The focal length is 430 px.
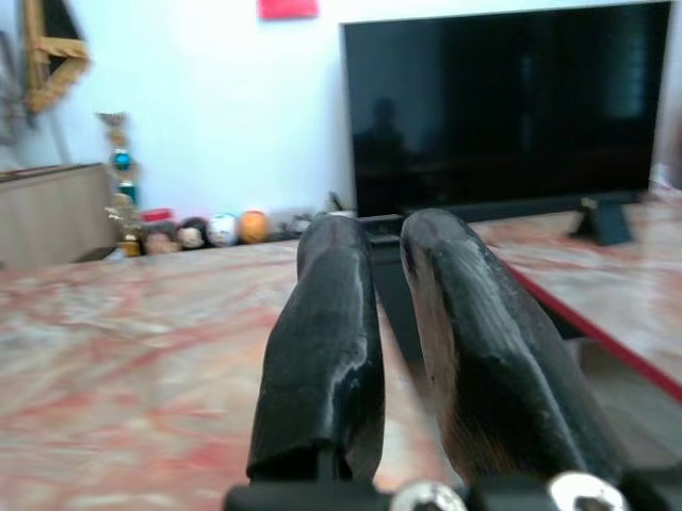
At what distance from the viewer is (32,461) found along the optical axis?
1.077 feet

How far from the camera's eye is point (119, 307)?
614 millimetres

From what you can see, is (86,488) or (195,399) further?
(195,399)

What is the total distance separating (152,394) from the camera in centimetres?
40.0

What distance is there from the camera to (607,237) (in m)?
0.691

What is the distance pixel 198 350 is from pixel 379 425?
44.2cm

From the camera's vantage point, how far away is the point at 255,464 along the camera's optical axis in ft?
0.202

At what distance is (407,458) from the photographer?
30.1 centimetres

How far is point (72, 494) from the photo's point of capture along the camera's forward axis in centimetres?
29.4

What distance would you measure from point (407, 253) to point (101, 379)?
44.4cm

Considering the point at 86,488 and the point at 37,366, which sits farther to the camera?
the point at 37,366

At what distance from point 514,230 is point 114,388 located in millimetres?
727

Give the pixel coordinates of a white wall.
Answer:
[213,105]

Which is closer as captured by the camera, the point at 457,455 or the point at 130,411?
the point at 457,455

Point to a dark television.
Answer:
(501, 105)

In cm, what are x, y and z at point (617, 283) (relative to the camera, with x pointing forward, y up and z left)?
(55.6, -4.6, -36.6)

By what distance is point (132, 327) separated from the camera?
54.3 cm

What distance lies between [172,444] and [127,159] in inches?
51.28

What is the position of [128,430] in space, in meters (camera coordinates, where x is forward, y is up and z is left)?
(0.354, -0.151, 0.172)
